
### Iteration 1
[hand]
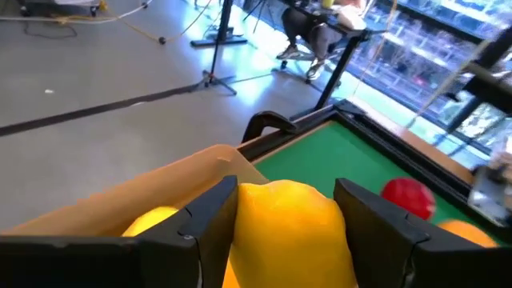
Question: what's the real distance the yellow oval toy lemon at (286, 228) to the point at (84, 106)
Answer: 175.8 centimetres.

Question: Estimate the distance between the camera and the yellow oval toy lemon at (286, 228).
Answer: 8.0 centimetres.

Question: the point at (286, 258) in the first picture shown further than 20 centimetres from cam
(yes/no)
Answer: No.


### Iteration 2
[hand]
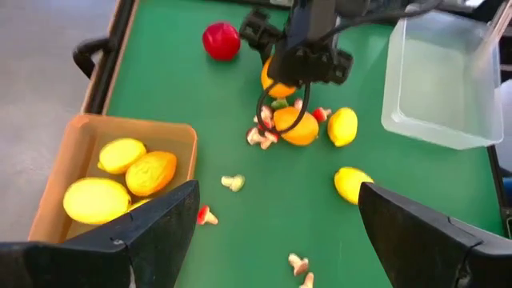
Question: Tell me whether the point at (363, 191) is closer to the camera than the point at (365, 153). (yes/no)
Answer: Yes.

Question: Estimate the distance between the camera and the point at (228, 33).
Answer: 45.8 centimetres.

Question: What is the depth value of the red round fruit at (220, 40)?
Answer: 45.7 centimetres.


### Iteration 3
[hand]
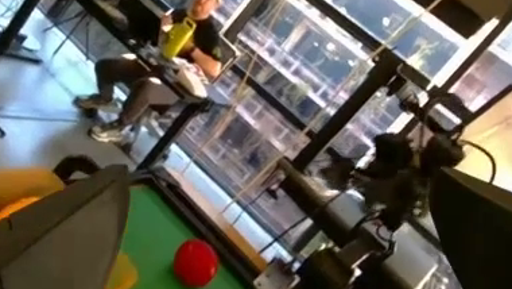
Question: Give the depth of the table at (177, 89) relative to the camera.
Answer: 203.2 centimetres.

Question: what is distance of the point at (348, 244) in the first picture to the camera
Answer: 9.3 centimetres.

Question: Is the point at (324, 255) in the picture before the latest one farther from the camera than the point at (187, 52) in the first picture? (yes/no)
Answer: No.

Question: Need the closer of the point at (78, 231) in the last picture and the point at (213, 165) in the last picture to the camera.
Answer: The point at (78, 231) in the last picture.

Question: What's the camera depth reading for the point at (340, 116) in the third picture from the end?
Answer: 52.9 centimetres.

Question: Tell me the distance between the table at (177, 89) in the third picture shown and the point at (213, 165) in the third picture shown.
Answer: 148.1 centimetres.

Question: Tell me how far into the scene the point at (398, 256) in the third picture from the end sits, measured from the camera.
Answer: 6.6 centimetres.

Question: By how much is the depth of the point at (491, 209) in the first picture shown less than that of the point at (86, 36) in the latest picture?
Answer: 294.3 centimetres.

